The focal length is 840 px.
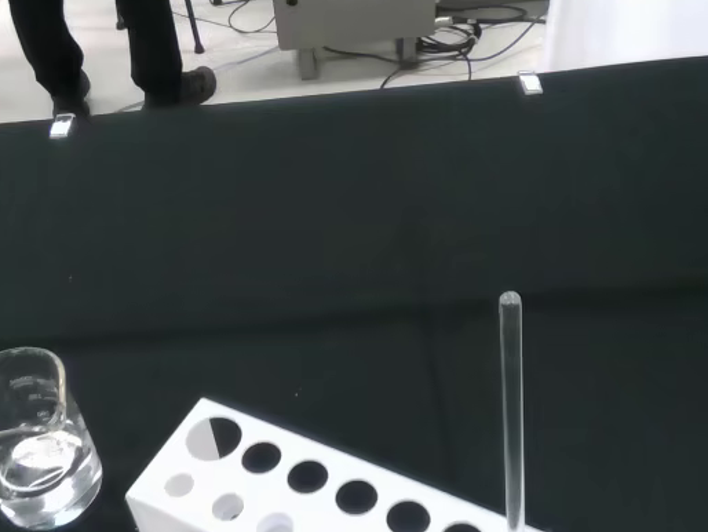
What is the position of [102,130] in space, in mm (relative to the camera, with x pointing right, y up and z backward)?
(-266, 144, -885)

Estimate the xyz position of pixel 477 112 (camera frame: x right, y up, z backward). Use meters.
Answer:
(0.126, 0.158, -0.866)

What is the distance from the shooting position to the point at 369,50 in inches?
100.01

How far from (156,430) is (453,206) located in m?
0.328

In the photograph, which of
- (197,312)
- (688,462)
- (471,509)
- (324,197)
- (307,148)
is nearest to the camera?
(471,509)

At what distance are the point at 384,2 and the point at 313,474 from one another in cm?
199.5

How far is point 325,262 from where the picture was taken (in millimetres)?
703

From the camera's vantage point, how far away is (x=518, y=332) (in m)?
0.313

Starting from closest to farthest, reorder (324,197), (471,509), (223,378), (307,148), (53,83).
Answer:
(471,509), (223,378), (324,197), (307,148), (53,83)

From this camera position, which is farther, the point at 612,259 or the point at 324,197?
the point at 324,197

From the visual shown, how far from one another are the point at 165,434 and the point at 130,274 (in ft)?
0.582

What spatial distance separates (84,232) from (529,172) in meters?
0.410

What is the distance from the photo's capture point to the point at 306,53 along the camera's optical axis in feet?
7.860

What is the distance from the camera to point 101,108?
7.811 ft

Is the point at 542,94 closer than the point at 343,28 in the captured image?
Yes

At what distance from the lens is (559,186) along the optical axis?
76.5 centimetres

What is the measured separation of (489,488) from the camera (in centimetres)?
53.4

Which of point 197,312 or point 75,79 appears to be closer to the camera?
point 197,312

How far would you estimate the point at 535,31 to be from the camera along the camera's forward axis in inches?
100.68

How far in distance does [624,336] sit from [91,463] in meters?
0.380

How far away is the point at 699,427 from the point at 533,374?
109mm

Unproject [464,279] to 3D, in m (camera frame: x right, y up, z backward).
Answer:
(0.089, -0.010, -0.679)

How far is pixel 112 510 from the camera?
535mm
